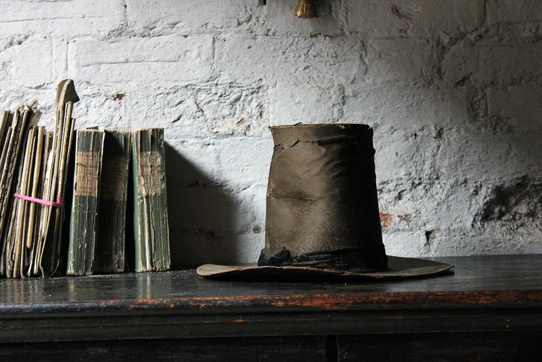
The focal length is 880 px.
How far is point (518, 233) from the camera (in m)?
1.44
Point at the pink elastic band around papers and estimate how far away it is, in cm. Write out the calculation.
Location: (43, 201)
Edge pixels: (13, 195), (63, 203)
Apparent size = √((63 - 13)² + (203 - 195)²) = 51 px
Actual size ≈ 7.3 cm
Depth = focal length · actual size / apparent size = 880 · 7.3 / 51 = 126.0 cm
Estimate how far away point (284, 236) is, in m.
1.19
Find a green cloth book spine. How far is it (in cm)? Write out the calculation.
Location: (85, 202)
Edge pixels: (79, 274), (91, 130)
Apparent size = √((91 - 79)² + (274 - 130)²) = 144 px
Actual size ≈ 20.8 cm
Depth = focal length · actual size / apparent size = 880 · 20.8 / 144 = 127.1 cm
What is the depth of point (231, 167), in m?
1.44
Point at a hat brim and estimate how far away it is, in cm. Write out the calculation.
Location: (315, 273)
Edge pixels: (198, 273), (452, 266)
Apparent size = √((452 - 198)² + (273 - 266)²) = 254 px
Actual size ≈ 33.2 cm
Depth = focal length · actual size / apparent size = 880 · 33.2 / 254 = 115.0 cm
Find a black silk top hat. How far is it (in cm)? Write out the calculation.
Location: (323, 210)
Edge pixels: (312, 126), (334, 278)
Apparent size = √((334 - 312)² + (278 - 126)²) = 154 px
Actual size ≈ 20.5 cm
Depth = focal length · actual size / apparent size = 880 · 20.5 / 154 = 117.1 cm
